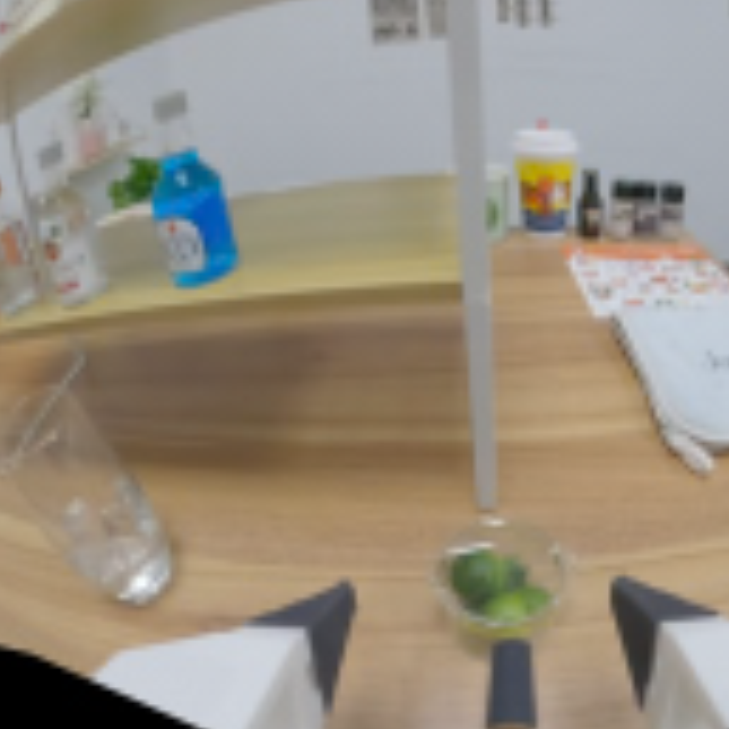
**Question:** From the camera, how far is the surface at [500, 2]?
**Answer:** 57.6 in

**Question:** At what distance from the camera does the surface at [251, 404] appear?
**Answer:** 16.9 in

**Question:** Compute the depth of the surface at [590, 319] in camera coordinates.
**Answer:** 17.8 in

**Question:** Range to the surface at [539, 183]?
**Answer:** 22.6 in

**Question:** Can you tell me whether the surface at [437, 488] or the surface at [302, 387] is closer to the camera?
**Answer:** the surface at [437, 488]

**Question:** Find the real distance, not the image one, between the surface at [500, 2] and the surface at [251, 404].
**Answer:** 72.5 in

